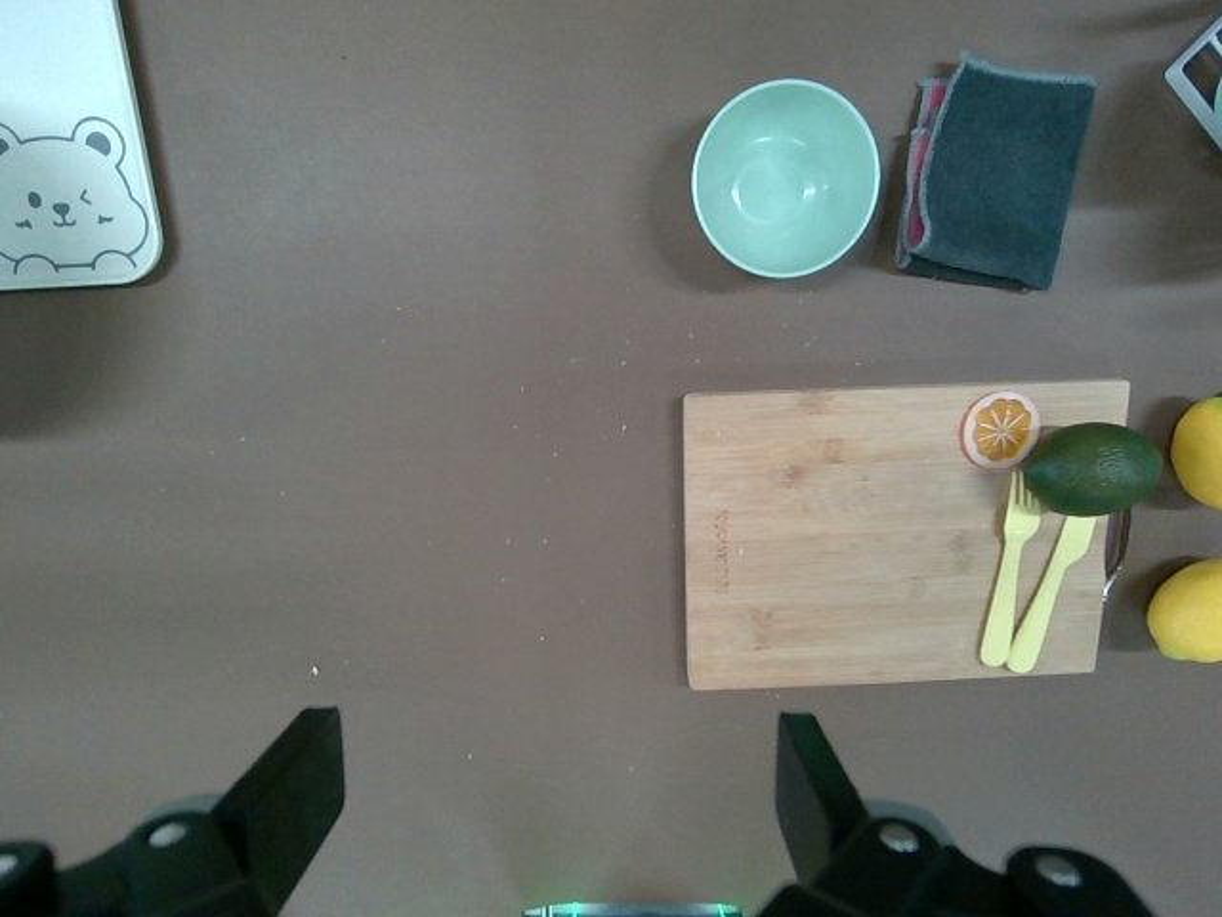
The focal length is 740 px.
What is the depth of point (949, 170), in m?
0.498
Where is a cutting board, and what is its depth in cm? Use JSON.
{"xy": [842, 526], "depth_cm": 56.4}
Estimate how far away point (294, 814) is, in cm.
12.8
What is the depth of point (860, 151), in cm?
47.1
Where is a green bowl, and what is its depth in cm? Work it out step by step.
Location: (787, 157)
Edge pixels: (719, 112), (850, 243)
Apparent size = sqrt((850 - 719)^2 + (243 - 112)^2) = 185 px
True size: about 11.9 cm
Depth = focal length * true size / apparent size = 740 * 11.9 / 185 = 47.6 cm
